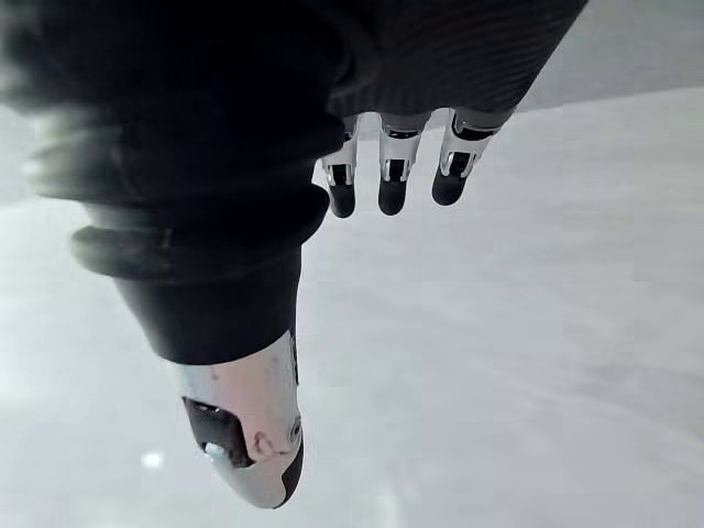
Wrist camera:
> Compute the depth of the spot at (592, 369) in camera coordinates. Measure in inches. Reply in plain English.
Looking through the camera, the spot at (592, 369) is about 10.2 inches away.
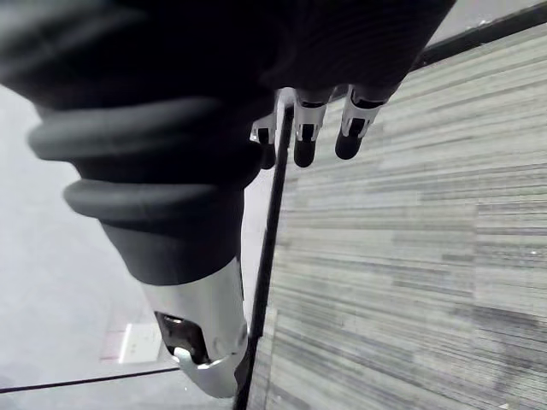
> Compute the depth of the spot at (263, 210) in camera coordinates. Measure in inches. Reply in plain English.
Looking through the camera, the spot at (263, 210) is about 35.4 inches away.
